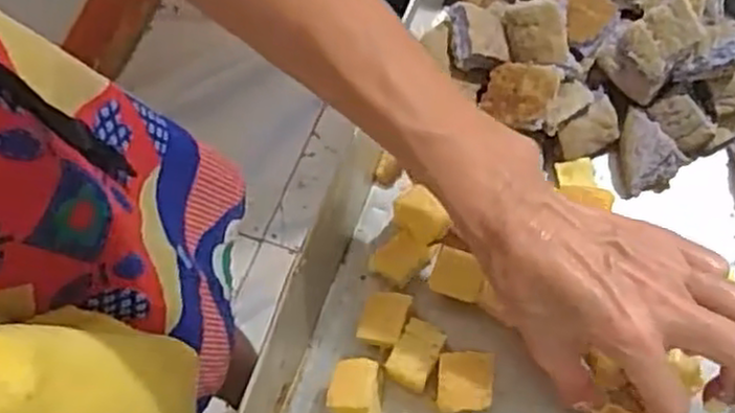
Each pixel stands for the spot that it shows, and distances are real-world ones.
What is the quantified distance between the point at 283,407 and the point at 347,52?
18.2 cm

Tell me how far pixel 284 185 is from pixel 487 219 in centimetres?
100.6

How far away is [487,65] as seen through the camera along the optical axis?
411 mm

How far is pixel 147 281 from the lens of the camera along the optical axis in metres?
0.568

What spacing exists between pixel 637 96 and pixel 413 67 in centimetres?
14.8

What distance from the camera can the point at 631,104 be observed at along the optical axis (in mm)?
406

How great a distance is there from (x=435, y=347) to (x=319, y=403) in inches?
2.76

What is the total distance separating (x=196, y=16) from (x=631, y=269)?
4.257ft

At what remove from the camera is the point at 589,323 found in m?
0.297

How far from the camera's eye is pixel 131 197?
22.73 inches

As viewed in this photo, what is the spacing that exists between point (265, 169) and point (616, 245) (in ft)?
3.425

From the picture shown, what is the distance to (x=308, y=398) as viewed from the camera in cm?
39.4

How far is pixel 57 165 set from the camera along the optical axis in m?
0.482

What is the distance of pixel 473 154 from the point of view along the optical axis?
0.313 metres

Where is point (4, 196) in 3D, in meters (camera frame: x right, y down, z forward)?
(-0.191, -0.002, 0.465)

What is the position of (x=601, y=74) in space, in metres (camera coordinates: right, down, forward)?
(0.129, -0.072, 0.404)

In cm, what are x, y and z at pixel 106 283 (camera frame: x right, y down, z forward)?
(-16.8, 5.5, 54.8)

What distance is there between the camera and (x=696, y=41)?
374 millimetres

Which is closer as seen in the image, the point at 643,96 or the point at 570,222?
the point at 570,222
